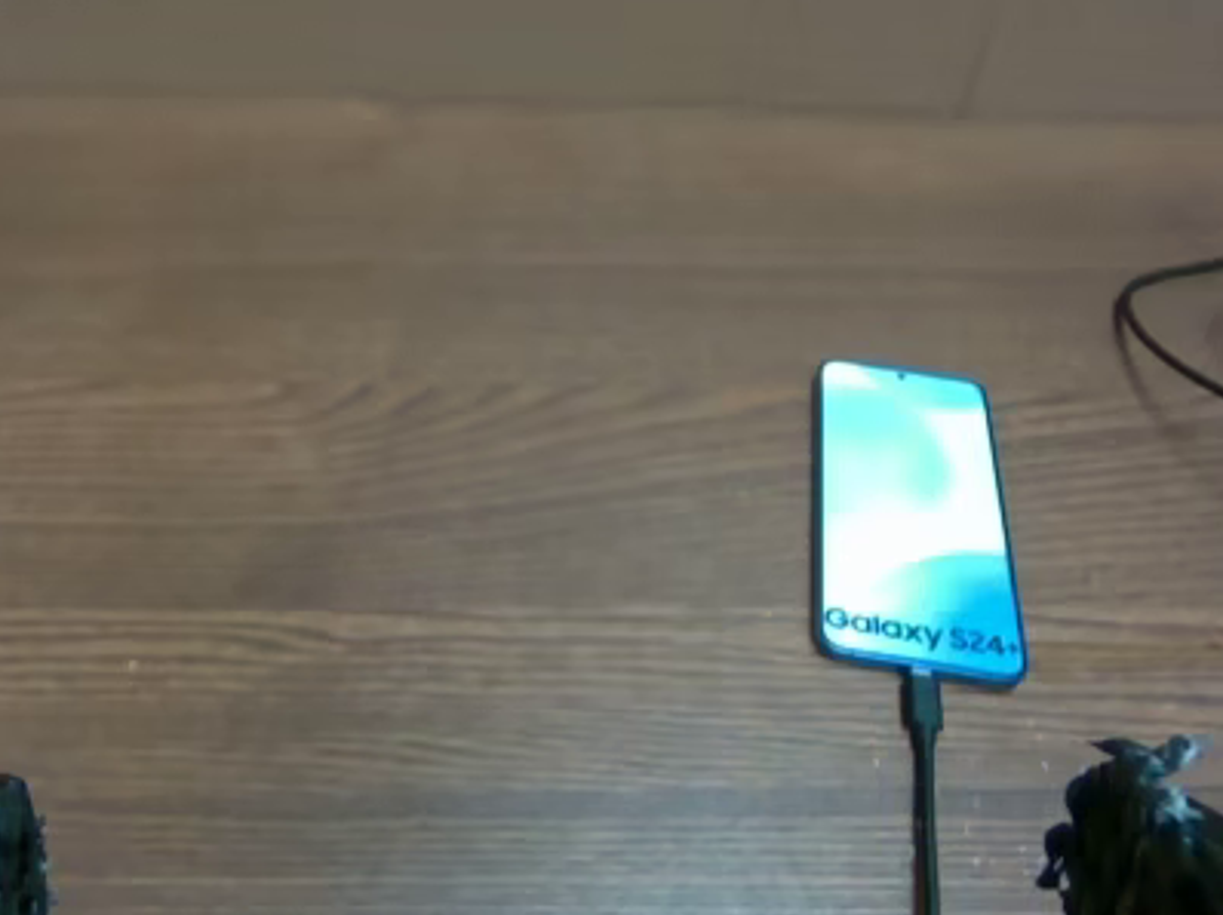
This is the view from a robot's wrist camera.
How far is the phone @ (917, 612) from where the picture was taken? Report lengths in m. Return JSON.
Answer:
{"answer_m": 0.371}
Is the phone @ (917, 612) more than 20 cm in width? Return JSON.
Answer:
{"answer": false}
